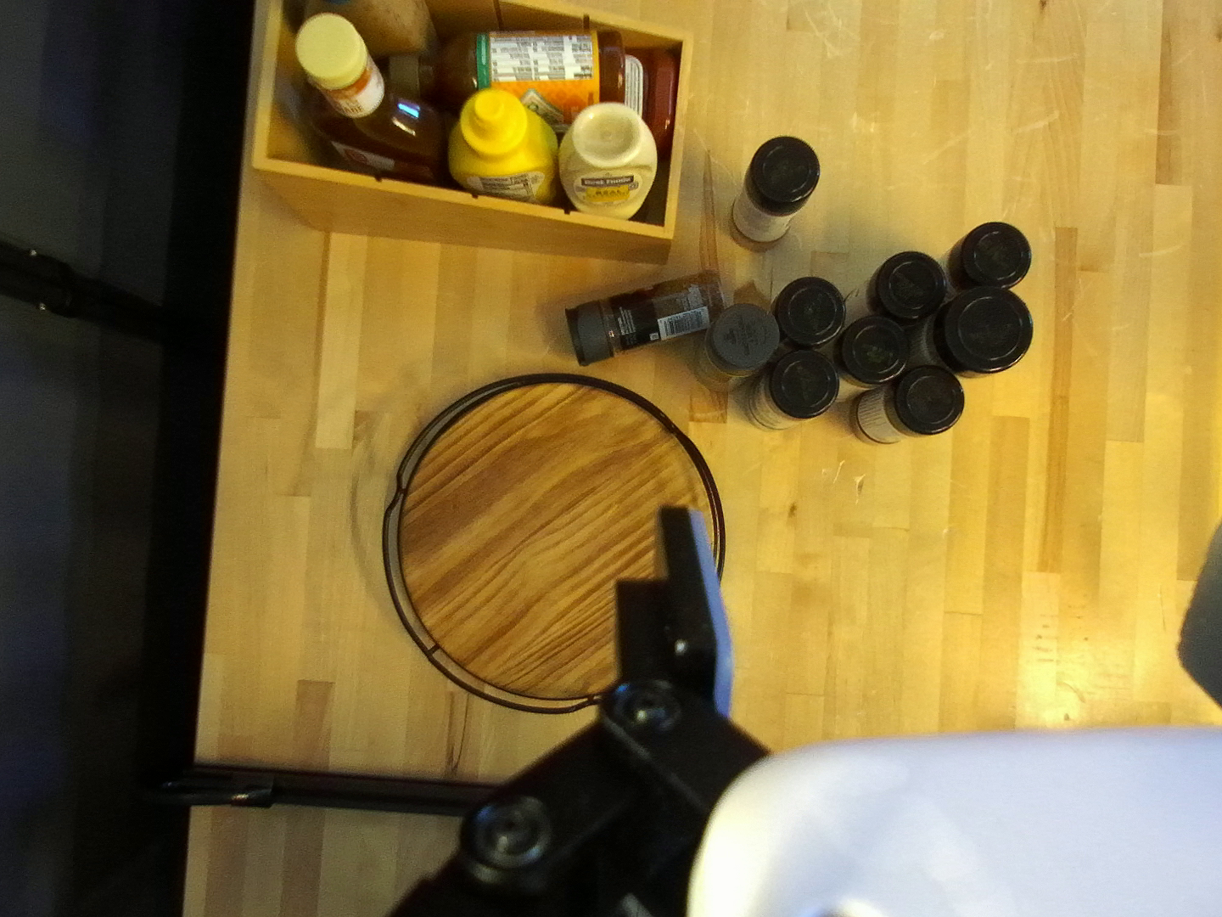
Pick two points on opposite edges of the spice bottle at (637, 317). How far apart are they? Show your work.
True size: about 11.1 cm
Edges: (571, 338), (720, 292)
Size in pixels = sqrt((720 - 571)^2 + (338 - 292)^2) = 156 px
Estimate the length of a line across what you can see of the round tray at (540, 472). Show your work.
True size: about 24.5 cm
Edges: (424, 652), (660, 411)
Size in pixels = sqrt((660 - 424)^2 + (652 - 411)^2) = 337 px
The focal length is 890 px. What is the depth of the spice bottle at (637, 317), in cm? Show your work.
Distance from the camera = focal length * true size / size in pixels = 890 * 11.1 / 156 = 63.3 cm
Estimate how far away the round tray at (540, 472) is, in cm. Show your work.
Distance from the camera = focal length * true size / size in pixels = 890 * 24.5 / 337 = 64.7 cm
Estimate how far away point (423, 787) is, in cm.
66.0
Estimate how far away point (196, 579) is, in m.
0.907
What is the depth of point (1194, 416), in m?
0.664
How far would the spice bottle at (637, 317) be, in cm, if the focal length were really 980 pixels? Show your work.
Distance from the camera = focal length * true size / size in pixels = 980 * 11.1 / 156 = 69.7 cm
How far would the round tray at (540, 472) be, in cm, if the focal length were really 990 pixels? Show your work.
Distance from the camera = focal length * true size / size in pixels = 990 * 24.5 / 337 = 72.0 cm
